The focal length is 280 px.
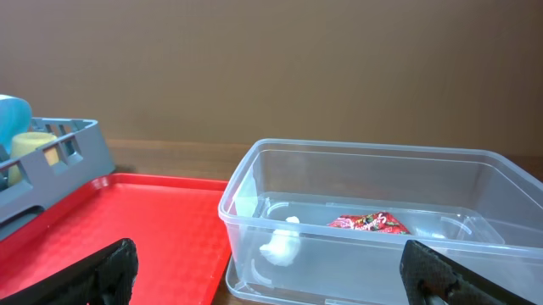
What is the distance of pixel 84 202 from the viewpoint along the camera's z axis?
44.9cm

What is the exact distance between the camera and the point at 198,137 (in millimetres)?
661

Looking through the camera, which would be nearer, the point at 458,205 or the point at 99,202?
the point at 458,205

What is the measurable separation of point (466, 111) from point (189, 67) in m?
0.557

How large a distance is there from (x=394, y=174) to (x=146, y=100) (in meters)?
0.555

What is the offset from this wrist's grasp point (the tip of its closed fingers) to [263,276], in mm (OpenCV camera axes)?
(-6, 97, 194)

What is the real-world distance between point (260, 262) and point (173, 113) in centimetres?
47.3

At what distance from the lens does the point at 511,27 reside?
1.465 ft

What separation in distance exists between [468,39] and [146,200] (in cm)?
60.7

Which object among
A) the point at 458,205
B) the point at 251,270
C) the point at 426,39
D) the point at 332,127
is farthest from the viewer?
the point at 332,127

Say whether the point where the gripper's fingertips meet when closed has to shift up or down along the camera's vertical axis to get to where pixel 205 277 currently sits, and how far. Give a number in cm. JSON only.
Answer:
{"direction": "down", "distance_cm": 10.8}

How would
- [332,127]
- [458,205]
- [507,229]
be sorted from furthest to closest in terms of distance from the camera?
1. [332,127]
2. [458,205]
3. [507,229]

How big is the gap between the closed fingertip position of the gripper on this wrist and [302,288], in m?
0.222

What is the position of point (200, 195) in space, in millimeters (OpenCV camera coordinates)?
(-114, 73, 460)

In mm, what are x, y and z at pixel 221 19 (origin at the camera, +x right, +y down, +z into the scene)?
(-93, -257, 532)

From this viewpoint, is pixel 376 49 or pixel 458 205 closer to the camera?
pixel 458 205

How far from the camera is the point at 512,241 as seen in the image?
1.020ft

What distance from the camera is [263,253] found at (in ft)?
0.873

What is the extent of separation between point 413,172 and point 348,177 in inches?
3.31

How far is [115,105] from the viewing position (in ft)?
2.194

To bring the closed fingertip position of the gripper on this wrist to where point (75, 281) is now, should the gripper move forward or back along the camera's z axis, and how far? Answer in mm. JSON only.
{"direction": "back", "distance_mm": 29}

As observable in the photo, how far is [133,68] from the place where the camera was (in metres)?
0.615

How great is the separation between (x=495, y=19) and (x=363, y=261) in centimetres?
47.2

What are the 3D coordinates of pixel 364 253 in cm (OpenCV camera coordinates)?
(8.2, 8.8, 23.6)

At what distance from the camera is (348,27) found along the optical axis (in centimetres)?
49.4

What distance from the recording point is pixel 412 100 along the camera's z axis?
1.724 feet

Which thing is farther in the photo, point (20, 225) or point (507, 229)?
point (20, 225)
